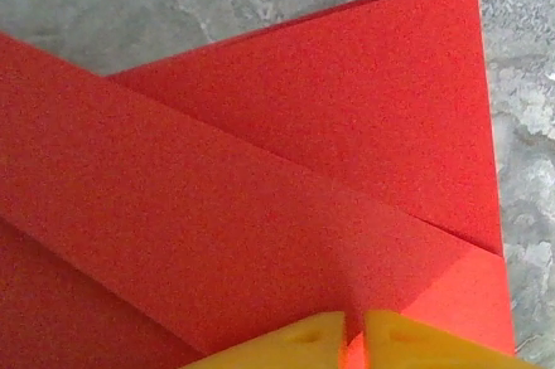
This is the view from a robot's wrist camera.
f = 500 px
- The red paper seen at (117, 219) is the target. How far do I shift sideways and vertically to align, in mm? Reply in plain English.
- Just 29 millimeters left and 38 millimeters up.
